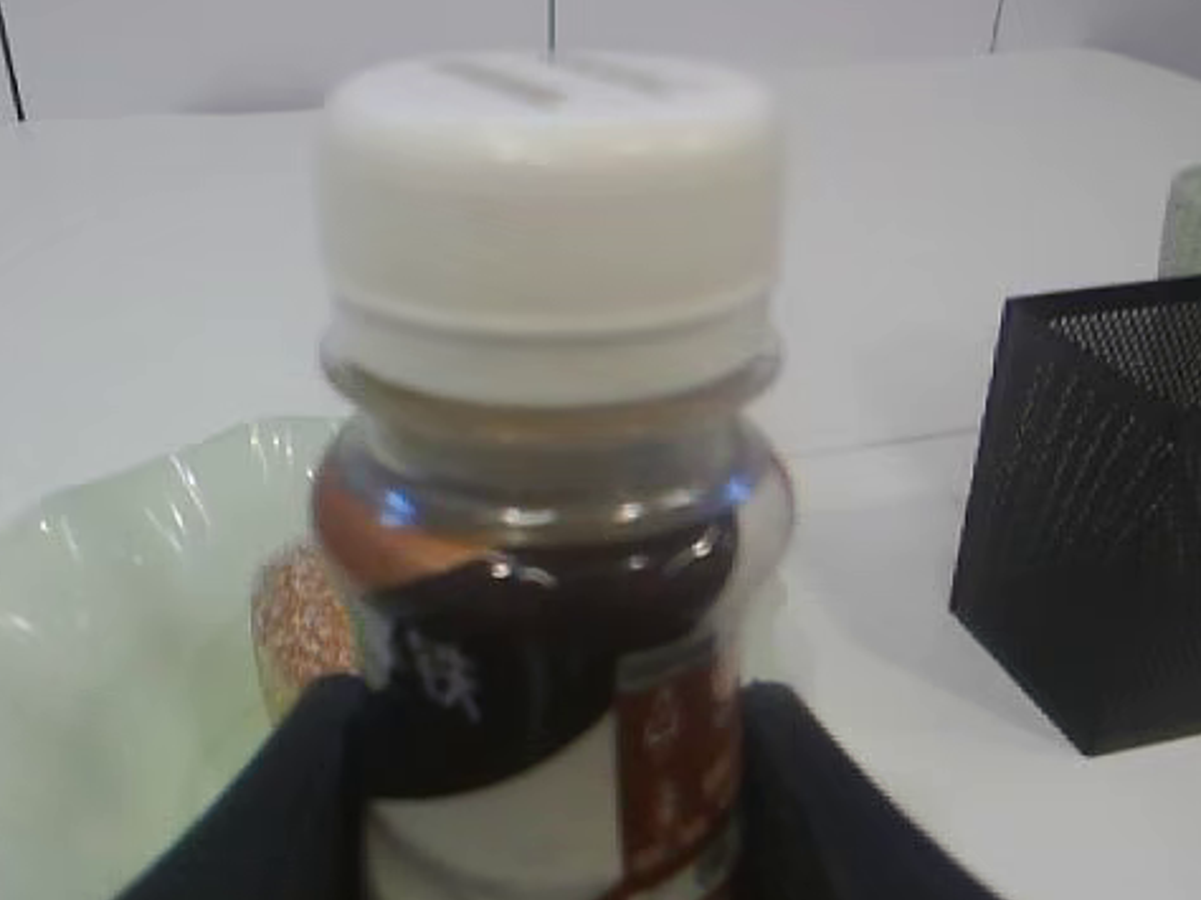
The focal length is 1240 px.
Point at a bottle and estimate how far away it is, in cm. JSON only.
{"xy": [553, 503], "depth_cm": 9.0}
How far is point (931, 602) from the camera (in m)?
0.403
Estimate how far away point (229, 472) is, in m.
0.382
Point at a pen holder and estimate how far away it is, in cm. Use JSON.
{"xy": [1149, 541], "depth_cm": 30.8}
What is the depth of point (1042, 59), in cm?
104.0
